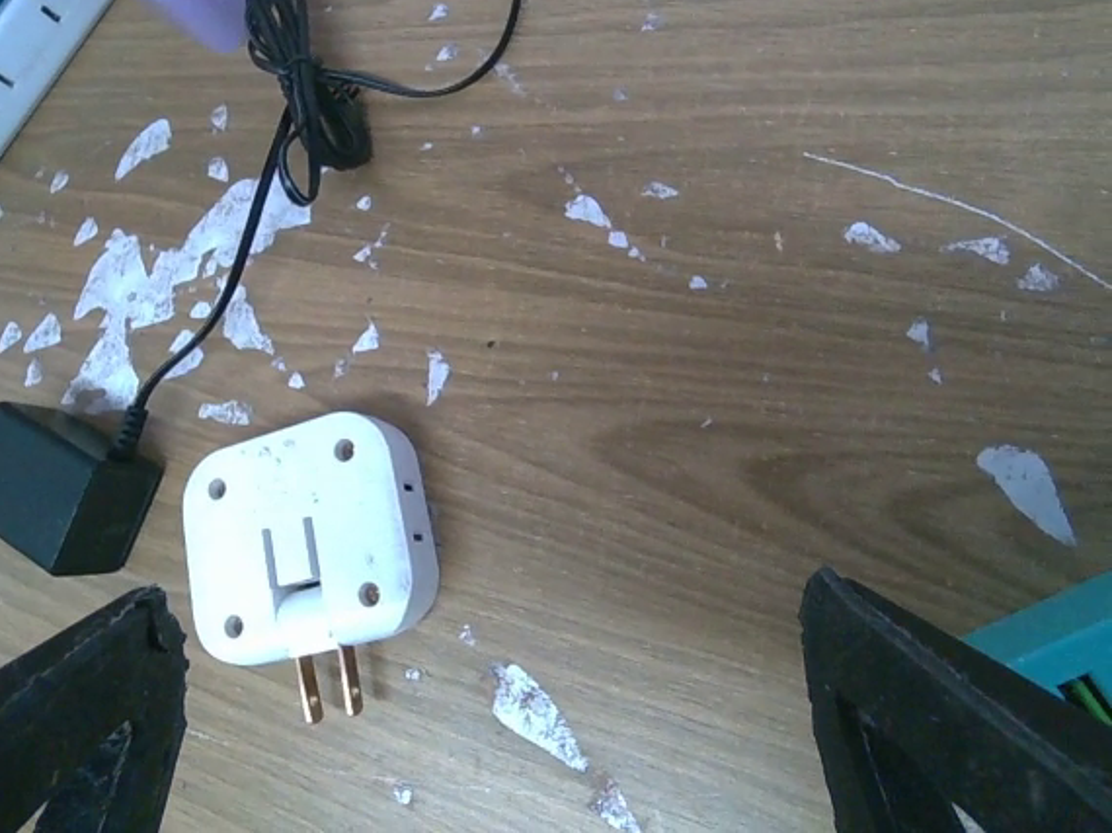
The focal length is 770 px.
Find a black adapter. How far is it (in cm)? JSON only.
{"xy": [47, 480], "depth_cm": 21.2}
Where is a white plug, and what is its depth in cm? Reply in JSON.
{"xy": [307, 521], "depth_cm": 19.3}
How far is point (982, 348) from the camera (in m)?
0.161
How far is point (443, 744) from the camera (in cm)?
18.5
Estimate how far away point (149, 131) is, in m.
0.263
